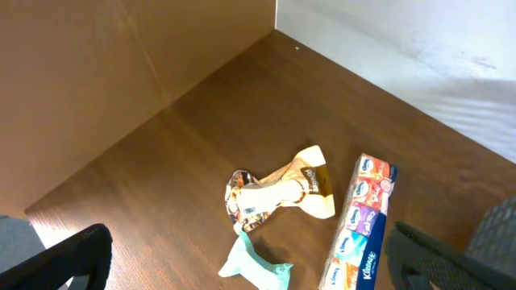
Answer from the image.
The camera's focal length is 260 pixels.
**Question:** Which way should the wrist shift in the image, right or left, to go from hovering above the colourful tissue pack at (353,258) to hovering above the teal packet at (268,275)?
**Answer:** left

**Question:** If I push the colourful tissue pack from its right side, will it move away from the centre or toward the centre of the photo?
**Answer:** toward the centre

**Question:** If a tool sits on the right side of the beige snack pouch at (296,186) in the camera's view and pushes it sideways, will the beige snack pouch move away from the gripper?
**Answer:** no

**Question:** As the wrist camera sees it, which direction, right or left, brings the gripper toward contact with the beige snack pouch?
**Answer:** right

